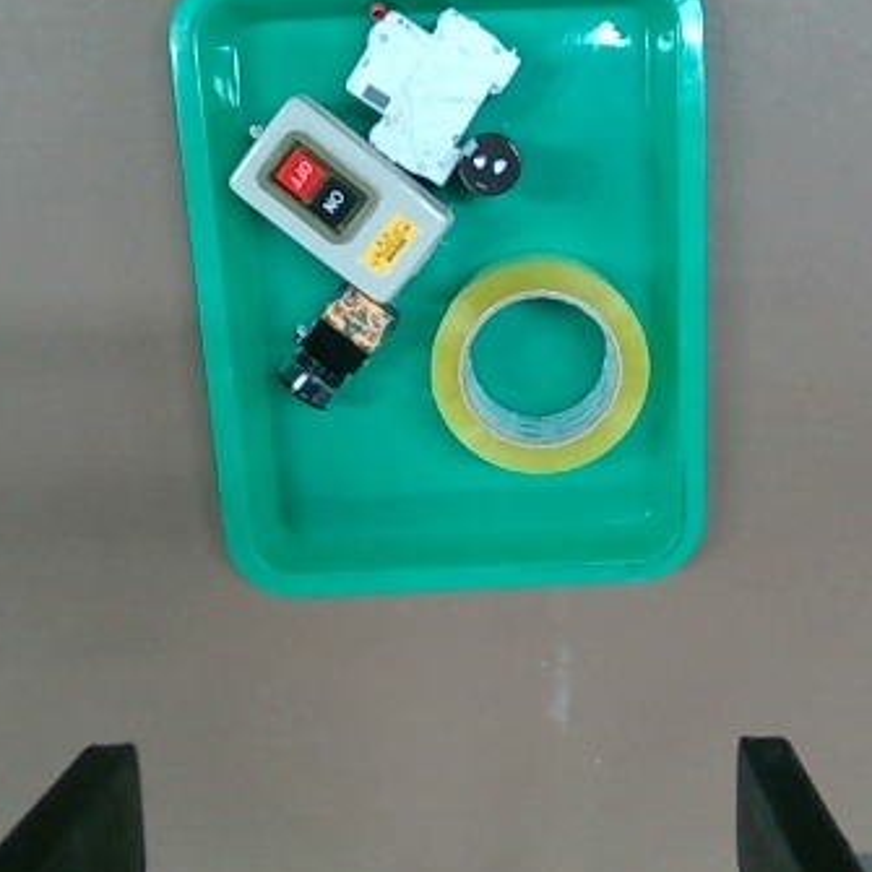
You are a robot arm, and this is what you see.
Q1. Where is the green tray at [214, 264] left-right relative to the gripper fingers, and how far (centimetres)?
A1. left: 14.1

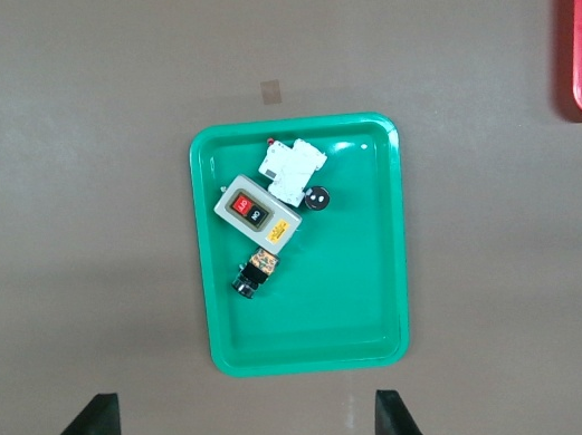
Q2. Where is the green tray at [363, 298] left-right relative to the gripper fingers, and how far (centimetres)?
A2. right: 12.8

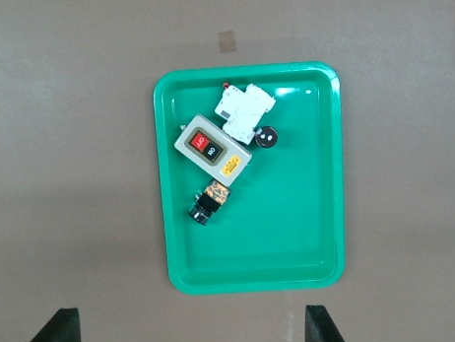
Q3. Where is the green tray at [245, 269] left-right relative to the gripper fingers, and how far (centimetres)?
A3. right: 5.2

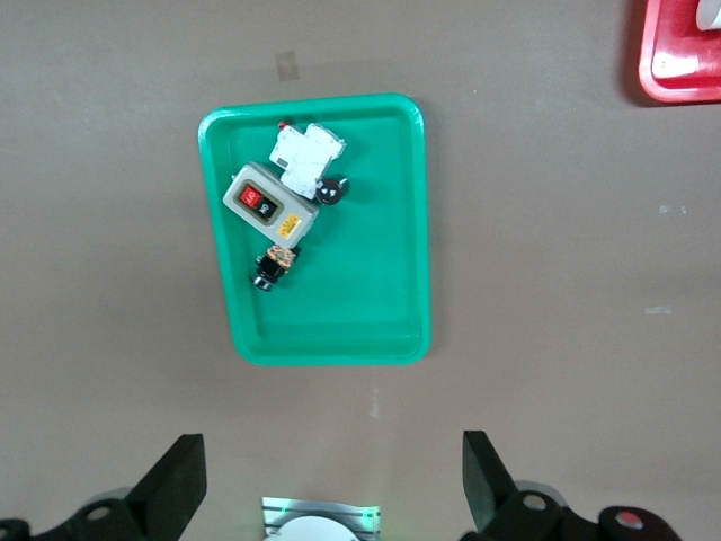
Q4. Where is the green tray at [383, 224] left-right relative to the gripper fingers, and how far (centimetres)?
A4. right: 3.4

